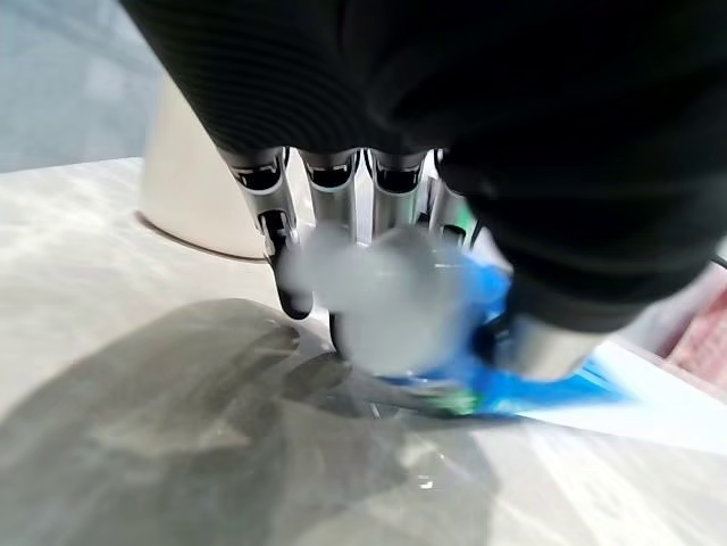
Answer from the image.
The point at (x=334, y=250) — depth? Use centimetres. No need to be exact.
14 cm
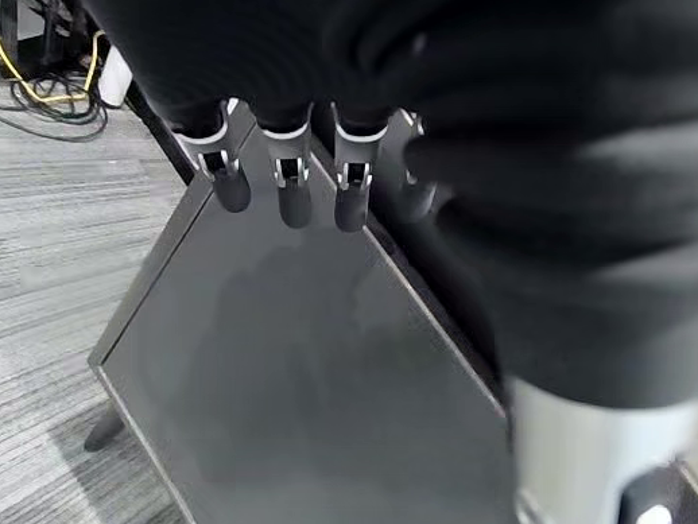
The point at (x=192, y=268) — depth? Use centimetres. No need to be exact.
37 cm
